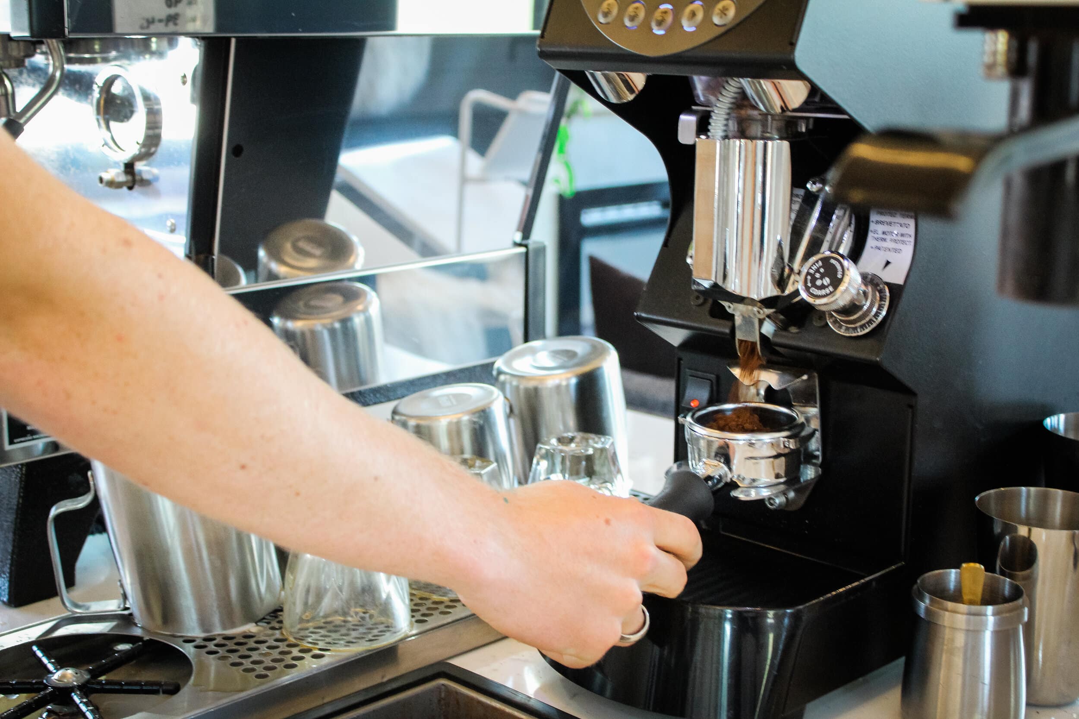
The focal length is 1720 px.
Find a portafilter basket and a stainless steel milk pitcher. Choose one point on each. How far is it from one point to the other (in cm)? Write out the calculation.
Portafilter basket: at (747, 445), depth ≈ 97.0 cm
Stainless steel milk pitcher: at (174, 563), depth ≈ 103.9 cm
Gap across the image ≈ 34.7 cm
Depth gap = 103.9 − 97.0 = 6.9 cm
Total distance = √(gap across the image² + depth gap²) = √(34.7² + 6.9²) = 35.4 cm
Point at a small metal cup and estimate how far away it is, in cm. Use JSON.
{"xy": [563, 392], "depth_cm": 118.9}
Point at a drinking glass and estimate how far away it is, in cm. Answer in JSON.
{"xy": [343, 605], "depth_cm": 104.0}
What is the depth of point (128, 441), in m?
0.765
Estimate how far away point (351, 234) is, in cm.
131.7
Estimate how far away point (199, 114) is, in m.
1.181
